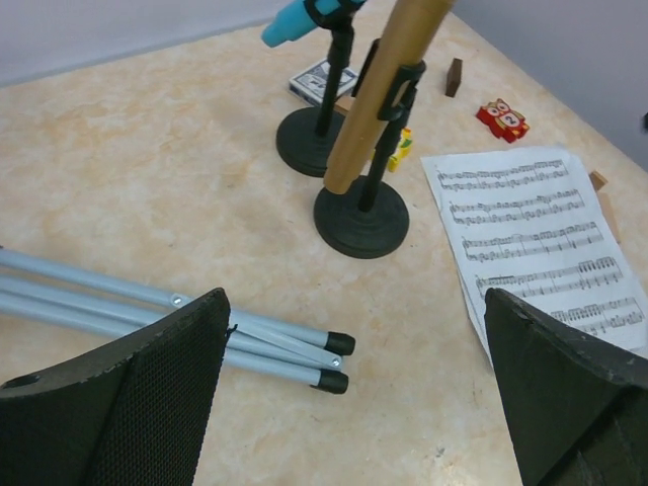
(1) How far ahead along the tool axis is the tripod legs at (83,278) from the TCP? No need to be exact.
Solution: 12 cm
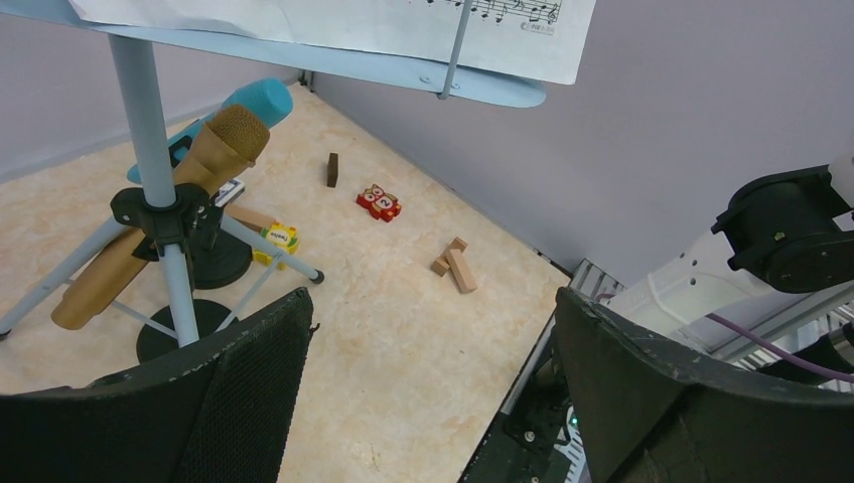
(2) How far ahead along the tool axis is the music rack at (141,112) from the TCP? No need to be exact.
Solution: 13 cm
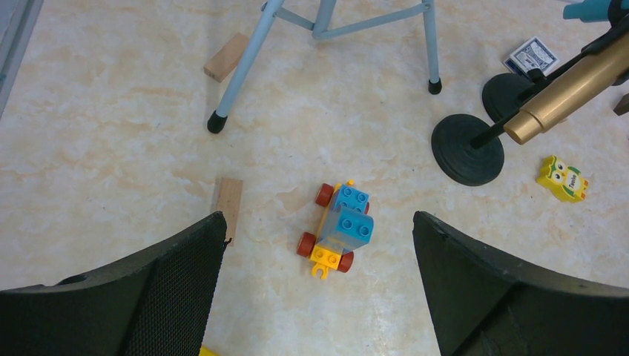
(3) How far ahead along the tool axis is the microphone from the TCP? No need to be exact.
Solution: 15 cm
